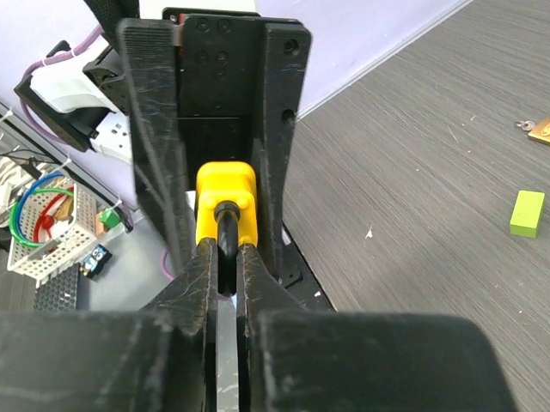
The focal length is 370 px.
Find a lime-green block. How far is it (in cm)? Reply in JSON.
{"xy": [530, 199], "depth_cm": 43.4}
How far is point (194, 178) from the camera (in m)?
0.217
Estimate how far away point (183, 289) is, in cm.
9.3
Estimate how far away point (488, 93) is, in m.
0.574
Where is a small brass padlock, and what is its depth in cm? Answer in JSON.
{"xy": [547, 132], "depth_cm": 48.3}
